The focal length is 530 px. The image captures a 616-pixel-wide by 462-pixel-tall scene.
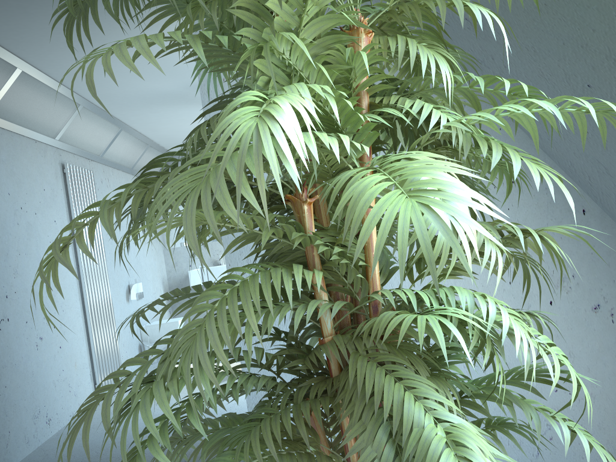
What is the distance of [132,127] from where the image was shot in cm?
206

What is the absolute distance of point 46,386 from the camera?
6.71 feet

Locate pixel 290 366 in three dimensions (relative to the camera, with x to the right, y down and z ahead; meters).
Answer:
(-0.03, 0.24, 0.94)

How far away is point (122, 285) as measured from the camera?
2.05m

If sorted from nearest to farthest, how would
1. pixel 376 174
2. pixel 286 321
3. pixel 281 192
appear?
1. pixel 281 192
2. pixel 376 174
3. pixel 286 321

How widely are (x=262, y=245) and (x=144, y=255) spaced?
138cm

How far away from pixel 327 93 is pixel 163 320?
1502 millimetres

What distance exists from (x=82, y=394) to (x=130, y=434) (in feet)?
0.79

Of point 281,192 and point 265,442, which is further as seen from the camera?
point 265,442

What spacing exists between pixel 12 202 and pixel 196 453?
4.72 feet

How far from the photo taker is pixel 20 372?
2.05 m

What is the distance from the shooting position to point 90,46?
2058 millimetres

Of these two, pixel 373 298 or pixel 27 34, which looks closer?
pixel 373 298

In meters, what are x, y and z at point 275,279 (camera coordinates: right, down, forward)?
(-0.05, 0.07, 0.82)

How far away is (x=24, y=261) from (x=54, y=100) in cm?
63

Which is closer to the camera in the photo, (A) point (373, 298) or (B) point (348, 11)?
(B) point (348, 11)

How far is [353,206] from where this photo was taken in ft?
1.89

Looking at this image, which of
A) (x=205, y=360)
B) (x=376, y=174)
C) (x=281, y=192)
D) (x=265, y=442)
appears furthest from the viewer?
(x=265, y=442)

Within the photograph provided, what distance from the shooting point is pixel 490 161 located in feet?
3.44

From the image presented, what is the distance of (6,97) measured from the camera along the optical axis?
206 cm

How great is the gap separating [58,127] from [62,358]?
2.92 ft

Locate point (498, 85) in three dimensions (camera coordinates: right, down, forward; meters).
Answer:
(0.36, -0.27, 1.00)

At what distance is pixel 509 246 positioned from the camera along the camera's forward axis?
95cm
